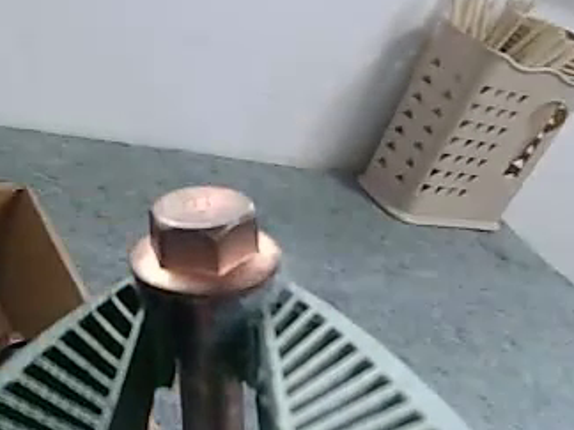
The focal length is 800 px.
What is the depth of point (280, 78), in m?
0.61
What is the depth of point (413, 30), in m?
0.64
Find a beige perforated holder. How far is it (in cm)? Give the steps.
Location: (477, 119)
Edges: (430, 223), (509, 61)
Apparent span = √((509 - 430)² + (223 - 61)²) = 180 px
True span ≈ 15.2 cm
Depth = focal length · true span / apparent span = 800 · 15.2 / 180 = 67.6 cm
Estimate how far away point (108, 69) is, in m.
0.54
